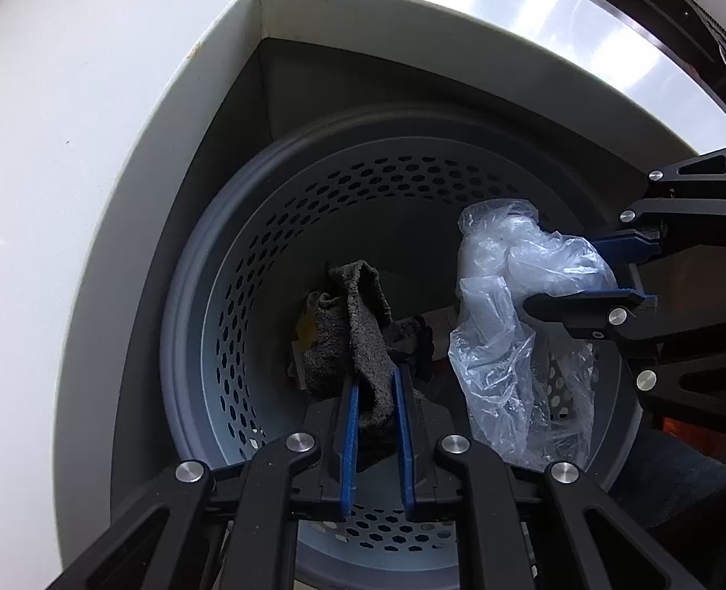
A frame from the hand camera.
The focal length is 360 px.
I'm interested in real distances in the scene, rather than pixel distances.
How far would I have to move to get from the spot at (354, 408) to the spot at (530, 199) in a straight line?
7 inches
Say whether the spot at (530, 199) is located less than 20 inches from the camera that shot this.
Yes
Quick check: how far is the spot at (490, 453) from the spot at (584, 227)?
7 inches
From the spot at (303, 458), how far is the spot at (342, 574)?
5 inches
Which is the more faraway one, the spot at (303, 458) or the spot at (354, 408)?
The spot at (354, 408)
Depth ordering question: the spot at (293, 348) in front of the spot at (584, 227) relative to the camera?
No
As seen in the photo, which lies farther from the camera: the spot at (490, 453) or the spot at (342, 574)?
The spot at (342, 574)
